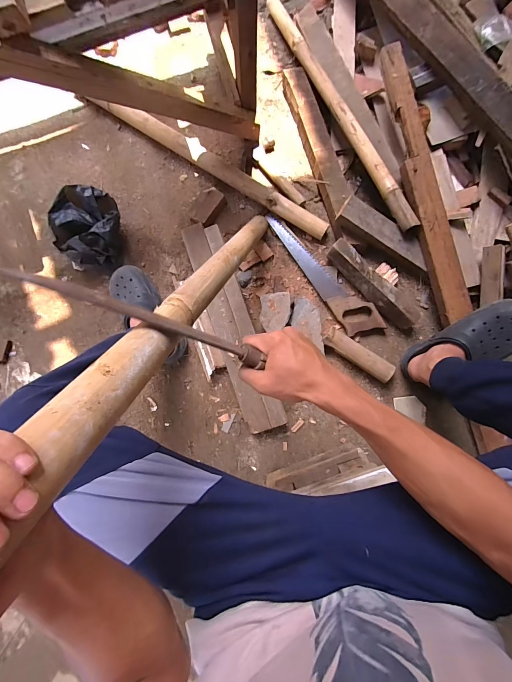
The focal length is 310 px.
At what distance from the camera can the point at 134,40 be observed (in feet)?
3.14

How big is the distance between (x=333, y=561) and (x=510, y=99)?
94.8cm

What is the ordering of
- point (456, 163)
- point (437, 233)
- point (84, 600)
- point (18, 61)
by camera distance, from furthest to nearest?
point (456, 163) → point (437, 233) → point (18, 61) → point (84, 600)

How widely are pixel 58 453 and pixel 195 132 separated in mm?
958

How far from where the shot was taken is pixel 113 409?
0.24m

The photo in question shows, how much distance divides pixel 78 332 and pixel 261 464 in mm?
618

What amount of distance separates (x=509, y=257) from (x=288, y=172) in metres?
0.60

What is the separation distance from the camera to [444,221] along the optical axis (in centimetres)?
72.1

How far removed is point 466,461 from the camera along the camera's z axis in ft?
1.03

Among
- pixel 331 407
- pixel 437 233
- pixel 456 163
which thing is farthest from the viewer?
pixel 456 163

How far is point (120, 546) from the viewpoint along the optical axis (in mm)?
350

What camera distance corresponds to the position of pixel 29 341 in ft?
2.82

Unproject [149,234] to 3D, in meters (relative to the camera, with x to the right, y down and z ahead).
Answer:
(-0.297, -0.299, 0.870)

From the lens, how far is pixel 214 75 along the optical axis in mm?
892

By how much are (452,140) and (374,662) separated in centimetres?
101.6

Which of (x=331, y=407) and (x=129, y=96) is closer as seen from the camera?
(x=331, y=407)

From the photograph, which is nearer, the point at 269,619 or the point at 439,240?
the point at 269,619

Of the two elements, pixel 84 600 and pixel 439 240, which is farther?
pixel 439 240

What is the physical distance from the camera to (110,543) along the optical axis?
34.7 centimetres

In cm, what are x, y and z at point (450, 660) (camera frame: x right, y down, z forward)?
(16.5, 27.2, 26.5)

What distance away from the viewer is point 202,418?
83.8 cm

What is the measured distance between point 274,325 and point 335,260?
0.765 ft

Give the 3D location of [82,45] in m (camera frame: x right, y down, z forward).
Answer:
(-0.298, -0.508, 0.534)
